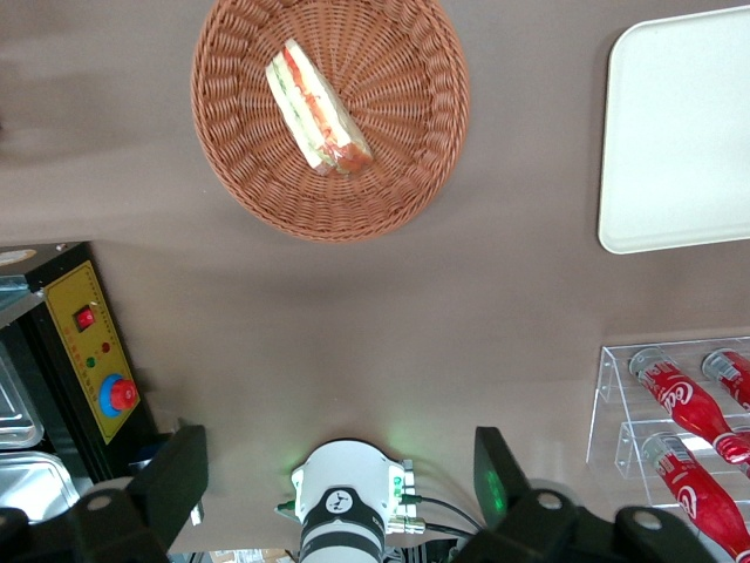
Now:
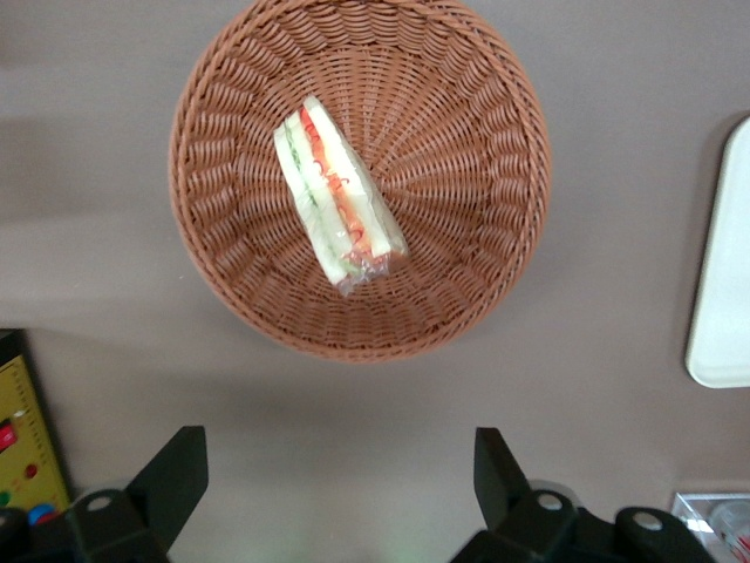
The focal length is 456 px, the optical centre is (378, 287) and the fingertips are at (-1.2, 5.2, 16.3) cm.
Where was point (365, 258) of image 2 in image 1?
[334, 148]
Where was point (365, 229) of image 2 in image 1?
[332, 128]
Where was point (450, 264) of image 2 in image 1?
[406, 165]
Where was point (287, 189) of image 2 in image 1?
[279, 112]
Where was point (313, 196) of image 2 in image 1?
[296, 110]
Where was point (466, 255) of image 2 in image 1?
[417, 156]
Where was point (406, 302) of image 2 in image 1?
[375, 197]
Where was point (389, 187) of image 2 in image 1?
[354, 106]
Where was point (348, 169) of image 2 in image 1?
[320, 89]
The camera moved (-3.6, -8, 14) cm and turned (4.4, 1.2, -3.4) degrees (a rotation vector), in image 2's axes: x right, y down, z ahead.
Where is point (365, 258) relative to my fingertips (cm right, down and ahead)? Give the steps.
Match in image 1: (334, 148)
Lens distortion: small
With the camera's turn undone = (334, 148) rotated by (-4.4, -1.2, 3.4) degrees = (332, 183)
Parallax in y = 183 - 258 = -75 px
Pixels from centre = 183 - 287 = -104 px
Depth = (focal length × move down - pixels from centre × move ahead) / parallax = (456 × (-8) - (-104) × 14) / (-75) = (-3648 - (-1456)) / (-75) = -2192 / (-75) = 29.2 cm
Right of the camera = (x - centre x) × depth / focal length = (365 - 378) × 29.2 / 456 = -0.8 cm
Down from the camera = (y - centre y) × depth / focal length = (258 - 287) × 29.2 / 456 = -1.9 cm
Offset = (right, down, depth) - fingertips = (-0.8, -1.9, 29.2) - (-1.2, 5.2, 16.3) = (0.4, -7.1, 12.9) cm
Would closing now pinch that exact spot? no
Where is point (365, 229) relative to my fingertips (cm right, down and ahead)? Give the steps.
Match in image 1: (332, 128)
Lens distortion: small
With the camera's turn undone = (332, 128) rotated by (-4.4, -1.2, 3.4) degrees = (332, 163)
Parallax in y = 163 - 229 = -66 px
Pixels from centre = 163 - 287 = -124 px
Depth = (focal length × move down - pixels from centre × move ahead) / parallax = (456 × (-8) - (-124) × 14) / (-66) = (-3648 - (-1736)) / (-66) = -1912 / (-66) = 29.0 cm
Right of the camera = (x - centre x) × depth / focal length = (365 - 378) × 29.0 / 456 = -0.8 cm
Down from the camera = (y - centre y) × depth / focal length = (229 - 287) × 29.0 / 456 = -3.7 cm
Offset = (right, down, depth) - fingertips = (-0.8, -3.7, 29.0) - (-1.2, 5.2, 16.3) = (0.4, -8.9, 12.7) cm
Would closing now pinch that exact spot? no
